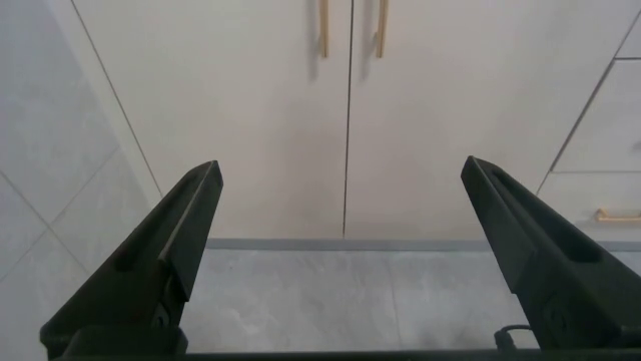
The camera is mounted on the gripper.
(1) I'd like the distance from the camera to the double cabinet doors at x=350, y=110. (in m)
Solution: 0.563 m.
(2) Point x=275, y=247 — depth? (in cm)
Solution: 89.4 cm.
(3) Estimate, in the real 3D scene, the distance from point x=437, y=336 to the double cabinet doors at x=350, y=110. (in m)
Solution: 0.530 m.
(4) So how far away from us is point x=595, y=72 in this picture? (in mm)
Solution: 503 mm.
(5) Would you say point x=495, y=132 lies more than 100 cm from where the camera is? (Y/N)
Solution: N.
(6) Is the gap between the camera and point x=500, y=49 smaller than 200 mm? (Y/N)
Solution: N.
